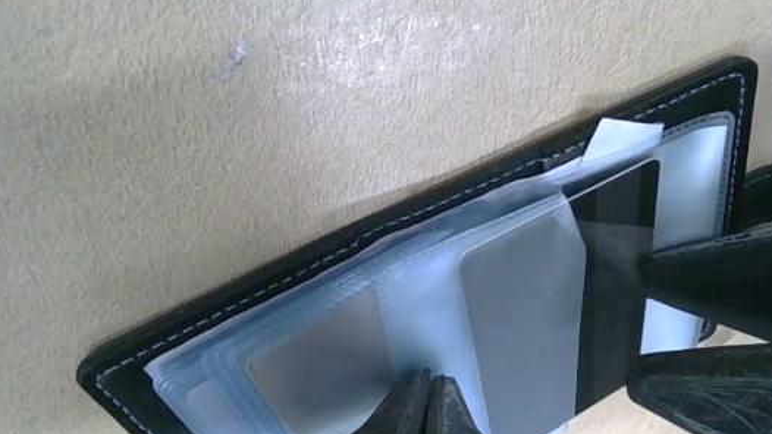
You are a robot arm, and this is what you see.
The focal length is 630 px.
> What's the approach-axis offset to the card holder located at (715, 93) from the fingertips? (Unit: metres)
0.049
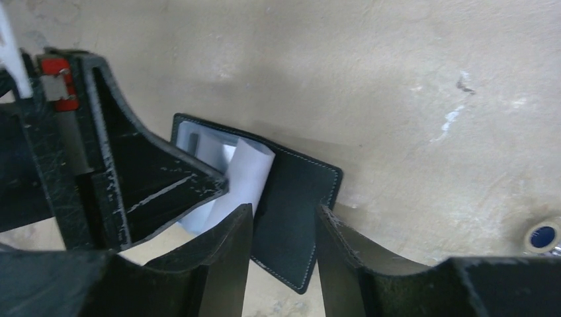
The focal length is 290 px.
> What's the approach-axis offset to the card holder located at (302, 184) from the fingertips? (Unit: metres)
0.056
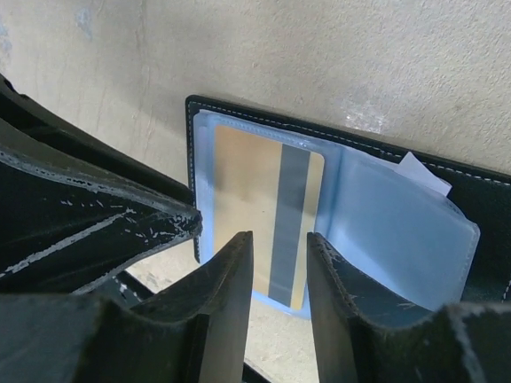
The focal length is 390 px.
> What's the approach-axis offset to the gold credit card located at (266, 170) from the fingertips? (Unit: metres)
0.035
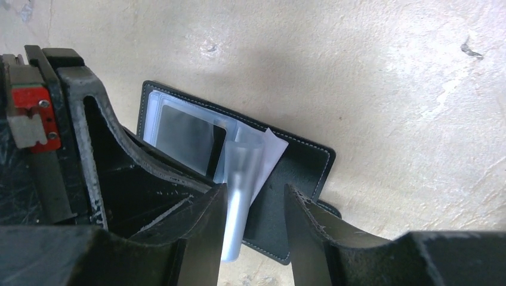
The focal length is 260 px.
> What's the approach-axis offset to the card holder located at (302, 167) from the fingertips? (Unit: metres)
0.034
